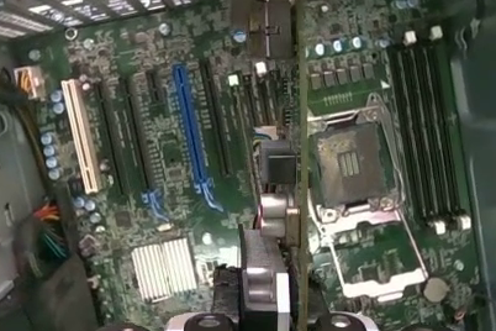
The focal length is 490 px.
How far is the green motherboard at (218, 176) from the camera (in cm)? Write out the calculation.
True size: about 30.4 cm
Edge pixels: (76, 214), (456, 115)
Size in pixels = sqrt((456 - 76)^2 + (214 - 115)^2) = 393 px
Distance from the camera = focal length * true size / size in pixels = 490 * 30.4 / 393 = 37.9 cm
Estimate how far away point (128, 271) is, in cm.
38.1
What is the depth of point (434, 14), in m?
0.371
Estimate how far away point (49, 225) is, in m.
0.348
